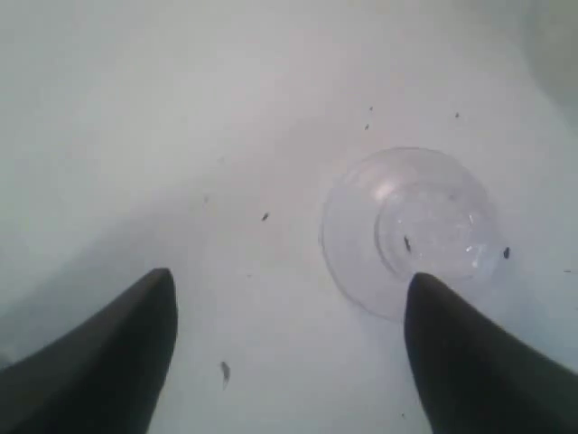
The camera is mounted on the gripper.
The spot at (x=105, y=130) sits 0.255 m from the camera.
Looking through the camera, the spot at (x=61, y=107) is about 0.257 m away.
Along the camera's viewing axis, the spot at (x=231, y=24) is 0.258 m out.
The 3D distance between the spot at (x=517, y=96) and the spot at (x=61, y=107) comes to 0.254 m.
